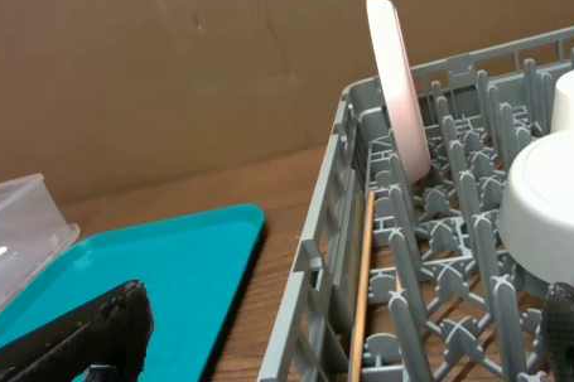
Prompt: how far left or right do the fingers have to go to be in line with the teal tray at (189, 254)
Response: Left 183 millimeters.

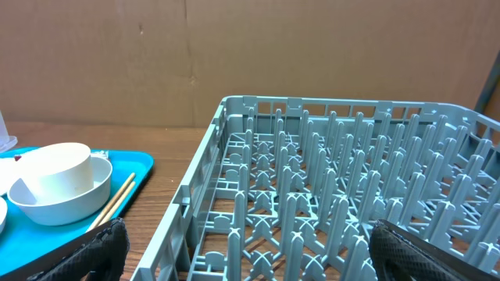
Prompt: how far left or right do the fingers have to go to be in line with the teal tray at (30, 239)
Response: Left 272 millimeters.

